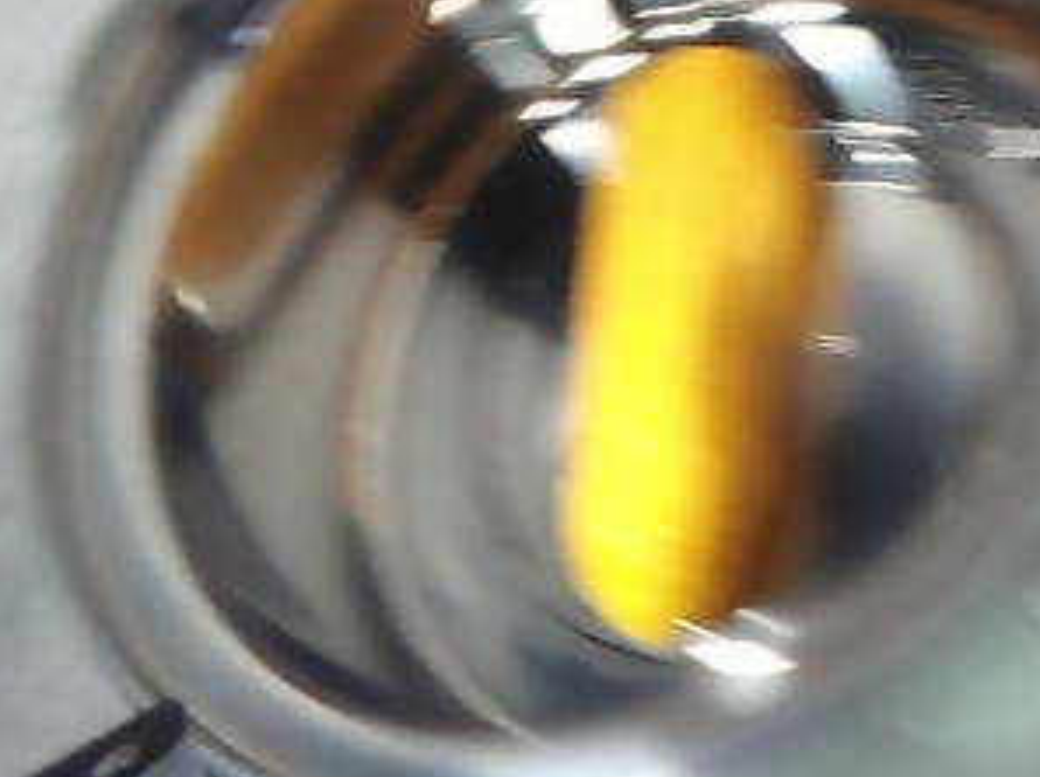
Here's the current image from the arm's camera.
Question: The gripper's maximum opening is 100 millimetres. Is the yellow-orange corn seen at x=695, y=337 too wide to go between the fingers? Answer yes or no.
Answer: no

Question: Answer right or left: where is the yellow-orange corn seen at x=695, y=337 relative to the steamer seen at x=145, y=302 in the photo?
Answer: right

